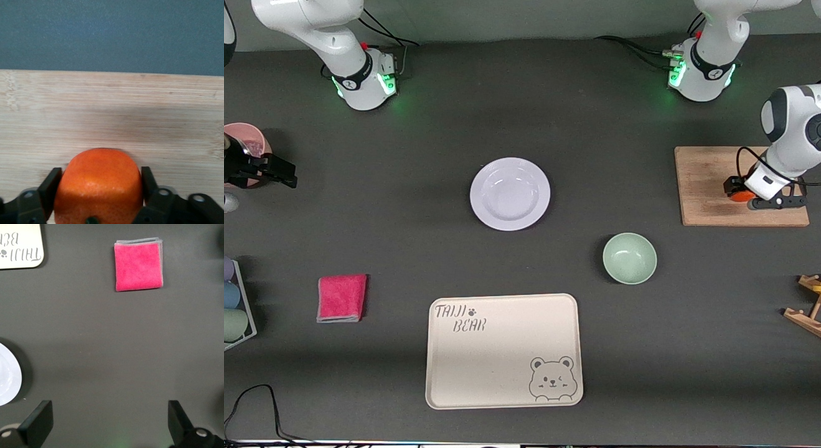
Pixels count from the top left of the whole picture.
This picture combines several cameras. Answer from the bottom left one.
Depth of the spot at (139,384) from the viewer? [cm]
About 58.2 cm.
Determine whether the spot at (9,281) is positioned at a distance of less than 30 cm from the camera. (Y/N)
N
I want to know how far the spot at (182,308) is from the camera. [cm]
The camera is 52.4 cm from the spot at (182,308).
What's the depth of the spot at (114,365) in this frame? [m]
Estimated at 0.573 m.
